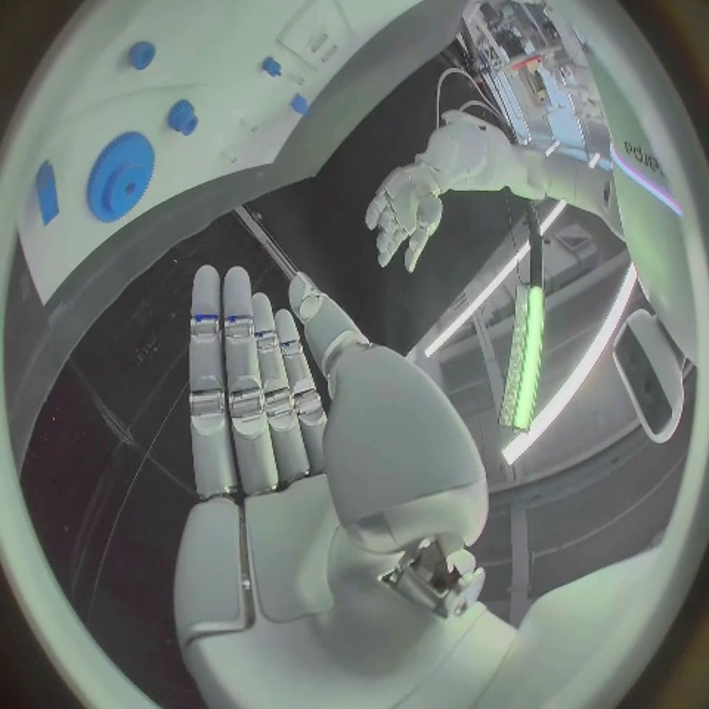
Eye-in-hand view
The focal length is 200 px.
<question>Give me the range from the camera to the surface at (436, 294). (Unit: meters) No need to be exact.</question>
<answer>About 1.37 m from the camera.</answer>
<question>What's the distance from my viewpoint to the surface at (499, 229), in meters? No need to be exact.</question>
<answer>Its depth is about 1.09 m.</answer>
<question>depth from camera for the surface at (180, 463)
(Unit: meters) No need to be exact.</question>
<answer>That's 0.53 m.</answer>
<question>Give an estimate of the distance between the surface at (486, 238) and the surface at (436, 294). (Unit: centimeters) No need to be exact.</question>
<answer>~52 cm</answer>
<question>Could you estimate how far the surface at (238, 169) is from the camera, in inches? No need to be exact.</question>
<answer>It's 9 in away.</answer>
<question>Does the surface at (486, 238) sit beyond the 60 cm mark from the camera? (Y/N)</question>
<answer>Y</answer>
